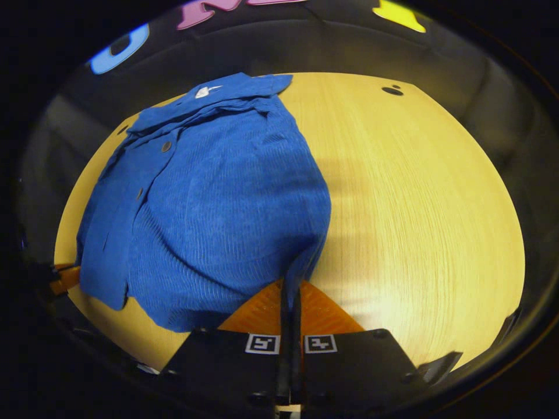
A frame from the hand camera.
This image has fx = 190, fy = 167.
Checking: how far is point <326, 182> from my camera right now (cm)? Number only.
18.5
I want to know how far the garment located at <207, 203> is from the camera. I need it in cm. Number only. If it isn't there, say 'unknown'.
17.8
